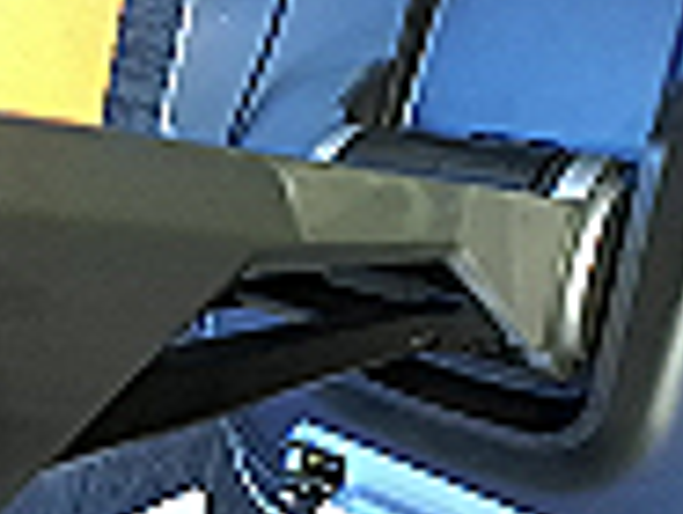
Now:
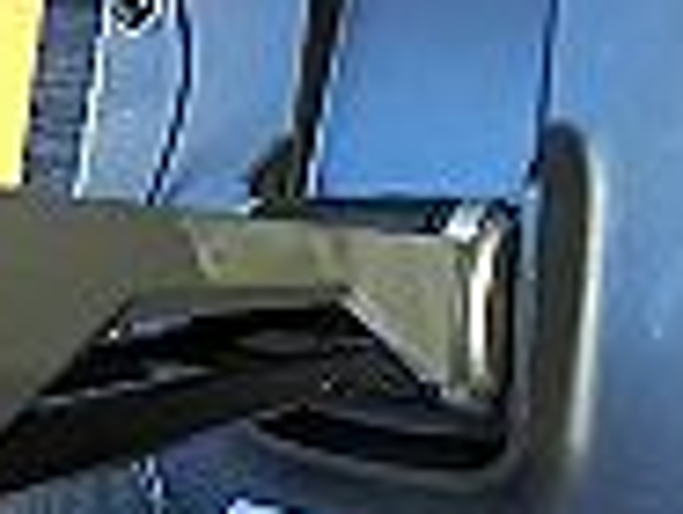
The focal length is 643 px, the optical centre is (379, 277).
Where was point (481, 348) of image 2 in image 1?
[576, 317]
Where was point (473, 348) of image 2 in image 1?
[569, 316]
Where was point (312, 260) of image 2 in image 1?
[421, 218]
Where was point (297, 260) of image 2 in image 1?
[406, 217]
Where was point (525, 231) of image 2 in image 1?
[638, 195]
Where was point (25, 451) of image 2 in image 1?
[150, 406]
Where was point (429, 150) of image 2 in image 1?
[540, 91]
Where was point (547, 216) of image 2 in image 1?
[666, 182]
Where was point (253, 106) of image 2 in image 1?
[356, 23]
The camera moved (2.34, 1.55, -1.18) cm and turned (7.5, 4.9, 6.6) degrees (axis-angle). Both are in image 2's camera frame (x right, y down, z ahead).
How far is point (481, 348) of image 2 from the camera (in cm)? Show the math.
In image 1: (576, 317)
Lens distortion: small
Without the rotation = (576, 317) rotated by (-7.5, -4.9, -6.6) degrees = (528, 381)
Parallax in x = 528 - 481 = 47 px
Pixels from centre = 528 - 379 = 149 px
Depth = (focal length * move right - pixels from centre * move ahead) / parallax = (643 * 2.34 - 149 * (-1.18)) / 47 = (1504.62 - (-175.82)) / 47 = 1680.44 / 47 = 35.8 cm
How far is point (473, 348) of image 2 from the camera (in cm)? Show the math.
In image 1: (569, 316)
Lens distortion: small
Without the rotation = (569, 316) rotated by (-7.5, -4.9, -6.6) degrees = (521, 381)
Parallax in x = 521 - 473 = 48 px
Pixels from centre = 521 - 379 = 142 px
Depth = (focal length * move right - pixels from centre * move ahead) / parallax = (643 * 2.34 - 142 * (-1.18)) / 48 = (1504.62 - (-167.56)) / 48 = 1672.18 / 48 = 34.8 cm
